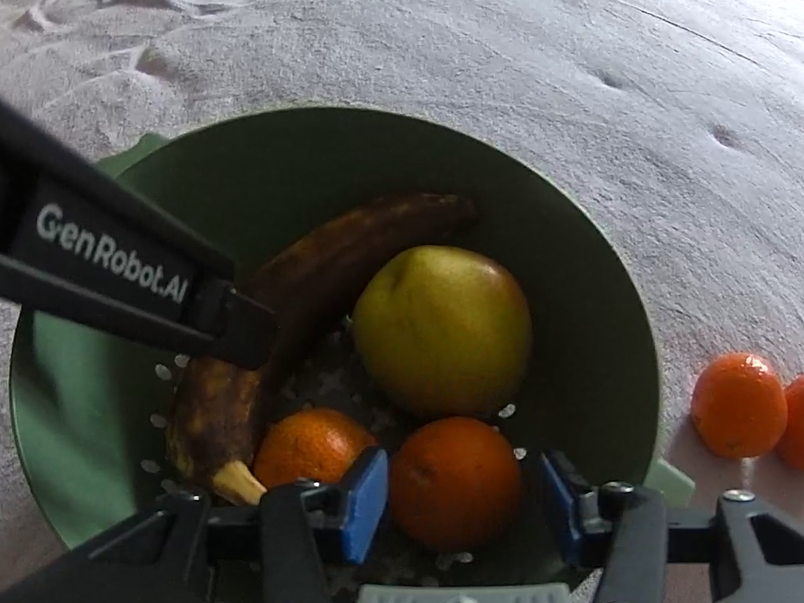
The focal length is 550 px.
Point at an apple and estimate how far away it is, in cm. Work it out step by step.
Location: (442, 321)
Edge pixels: (353, 331), (530, 331)
Span in pixels = 530 - 353 = 177 px
Real span ≈ 6.4 cm
Distance from the camera = focal length * real span / span in pixels = 550 * 6.4 / 177 = 19.9 cm
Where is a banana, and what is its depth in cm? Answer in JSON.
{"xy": [311, 284], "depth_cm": 20.3}
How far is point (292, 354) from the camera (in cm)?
19.9
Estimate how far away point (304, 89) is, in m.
0.322
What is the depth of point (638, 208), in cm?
31.4
